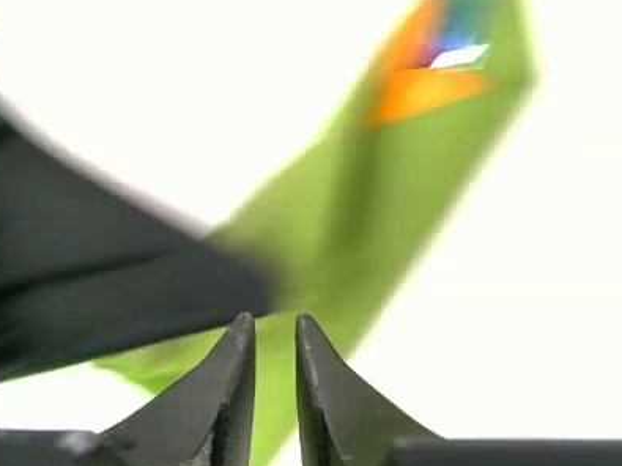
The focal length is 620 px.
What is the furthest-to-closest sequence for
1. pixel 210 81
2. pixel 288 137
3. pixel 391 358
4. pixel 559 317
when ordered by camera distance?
pixel 210 81, pixel 288 137, pixel 391 358, pixel 559 317

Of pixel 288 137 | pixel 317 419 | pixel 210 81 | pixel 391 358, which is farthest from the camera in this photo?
pixel 210 81

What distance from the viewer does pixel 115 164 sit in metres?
0.306

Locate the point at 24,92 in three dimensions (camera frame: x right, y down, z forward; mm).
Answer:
(-168, -83, 356)

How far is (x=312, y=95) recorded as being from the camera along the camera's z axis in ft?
0.830

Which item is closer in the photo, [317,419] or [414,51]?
[317,419]

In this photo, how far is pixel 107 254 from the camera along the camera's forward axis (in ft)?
0.518

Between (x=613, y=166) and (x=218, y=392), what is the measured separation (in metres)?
0.152

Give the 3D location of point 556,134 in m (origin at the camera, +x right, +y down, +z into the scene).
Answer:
(0.079, -0.032, 0.203)

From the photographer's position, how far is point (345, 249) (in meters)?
0.208

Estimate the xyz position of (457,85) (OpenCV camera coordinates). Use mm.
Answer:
(50, -51, 218)

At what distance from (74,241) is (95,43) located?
210 millimetres

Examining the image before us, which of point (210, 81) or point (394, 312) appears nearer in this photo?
point (394, 312)

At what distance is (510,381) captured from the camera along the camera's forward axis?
0.197 m

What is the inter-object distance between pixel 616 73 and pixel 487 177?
49 millimetres

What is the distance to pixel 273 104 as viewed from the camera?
263 millimetres

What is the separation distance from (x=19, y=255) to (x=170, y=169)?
14.1cm

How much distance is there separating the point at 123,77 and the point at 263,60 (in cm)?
8.7

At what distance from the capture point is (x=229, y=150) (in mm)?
271

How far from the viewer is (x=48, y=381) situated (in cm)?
30.8

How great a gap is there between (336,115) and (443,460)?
7.71 inches

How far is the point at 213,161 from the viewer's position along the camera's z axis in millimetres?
274

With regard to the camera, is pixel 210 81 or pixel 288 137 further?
pixel 210 81
